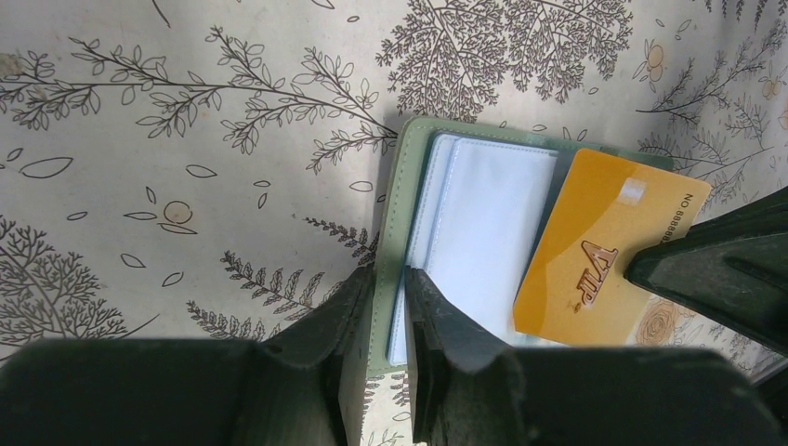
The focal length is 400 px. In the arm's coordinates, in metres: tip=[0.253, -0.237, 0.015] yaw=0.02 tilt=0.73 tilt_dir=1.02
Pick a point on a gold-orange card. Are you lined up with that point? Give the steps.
Gold-orange card: at (605, 245)
Where the gripper would land if it went straight down: (387, 275)
Error right in the picture ≈ 0.089 m
Error up in the picture ≈ 0.005 m
Picture right, in the arm's axes = (cos(yaw), sin(yaw)) = (cos(0.02), sin(0.02)) = (1.000, 0.020)
Picture up, in the arm's axes = (-sin(yaw), cos(yaw)) = (-0.020, 1.000)
Move = error right · picture right + error up · picture up = 0.089 · (1.000, 0.020) + 0.005 · (-0.020, 1.000) = (0.089, 0.007) m
Goal = tip + move = (0.253, -0.237) + (0.089, 0.007) = (0.342, -0.230) m
Length of the move = √(0.089² + 0.007²) = 0.089 m
Lined up (within 0.02 m)? 0.089 ≥ 0.02, so no
